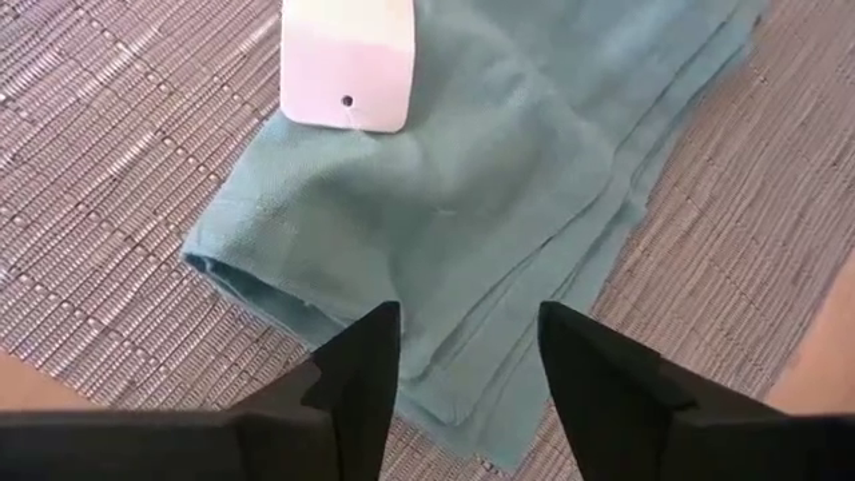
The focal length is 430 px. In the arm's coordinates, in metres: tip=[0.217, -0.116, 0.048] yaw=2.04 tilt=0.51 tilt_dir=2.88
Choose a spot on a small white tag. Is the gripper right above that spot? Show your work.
Small white tag: pixel (349, 38)
Spot straight below the gripper: (416, 302)
Gap right in the image: about -0.027 m
Gap up in the image: about 0.080 m
Image right, in the arm's axes = (cos(yaw), sin(yaw)) = (cos(2.04), sin(2.04)) = (-0.452, 0.892)
Image up, in the arm's axes = (-sin(yaw), cos(yaw)) = (-0.892, -0.452)
Move = gap right * image right + gap up * image up = -0.027 * (-0.452, 0.892) + 0.080 * (-0.892, -0.452) = (-0.059, -0.060) m
Target = tip + move = (0.217, -0.116) + (-0.059, -0.060) = (0.158, -0.176) m
Distance to move = sqrt((-0.059)^2 + (-0.060)^2) = 0.084 m
Lined up (within 0.02 m)? 0.084 >= 0.02, so no
